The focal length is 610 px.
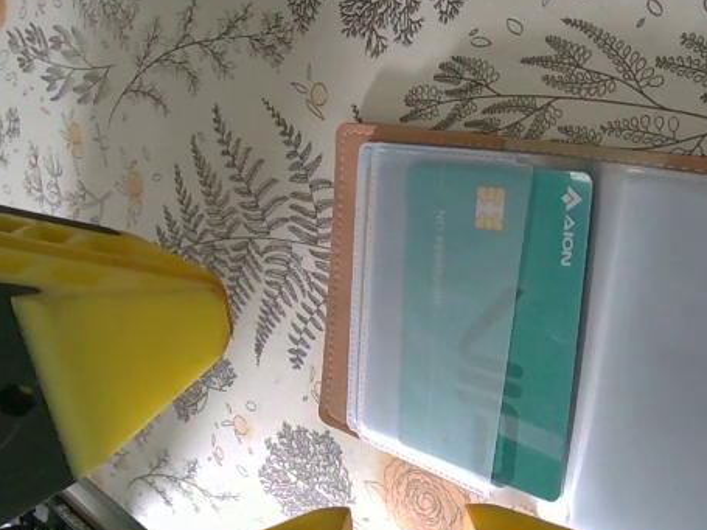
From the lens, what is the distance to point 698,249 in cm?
12.4

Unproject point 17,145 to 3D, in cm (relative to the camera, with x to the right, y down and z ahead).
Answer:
(-19.5, -6.9, 37.2)

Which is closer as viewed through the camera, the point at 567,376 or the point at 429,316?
the point at 567,376

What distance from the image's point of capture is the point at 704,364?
0.125m

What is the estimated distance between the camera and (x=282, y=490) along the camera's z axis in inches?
9.98

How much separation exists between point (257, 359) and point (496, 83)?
146 mm

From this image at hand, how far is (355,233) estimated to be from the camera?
0.193m

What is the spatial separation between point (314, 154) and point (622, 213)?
0.110 meters

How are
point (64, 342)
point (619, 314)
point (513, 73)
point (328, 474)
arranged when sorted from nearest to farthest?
point (64, 342)
point (619, 314)
point (513, 73)
point (328, 474)

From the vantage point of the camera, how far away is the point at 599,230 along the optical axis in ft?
0.452

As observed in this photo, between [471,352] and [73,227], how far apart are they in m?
0.105

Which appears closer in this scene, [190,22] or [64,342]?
[64,342]

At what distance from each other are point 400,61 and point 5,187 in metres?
0.313

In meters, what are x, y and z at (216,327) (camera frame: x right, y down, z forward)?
(-0.029, 0.013, 0.131)

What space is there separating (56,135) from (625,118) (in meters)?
0.297

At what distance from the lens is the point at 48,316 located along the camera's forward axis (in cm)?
10.5

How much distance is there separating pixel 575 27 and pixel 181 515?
29.1 centimetres

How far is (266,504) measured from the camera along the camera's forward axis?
263 mm

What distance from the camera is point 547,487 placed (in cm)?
15.3

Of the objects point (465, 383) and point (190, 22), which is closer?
point (465, 383)

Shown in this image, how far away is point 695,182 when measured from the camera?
0.123 m

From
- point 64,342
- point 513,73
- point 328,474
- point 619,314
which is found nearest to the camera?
point 64,342

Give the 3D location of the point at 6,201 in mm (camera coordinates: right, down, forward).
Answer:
(-216, -39, 397)
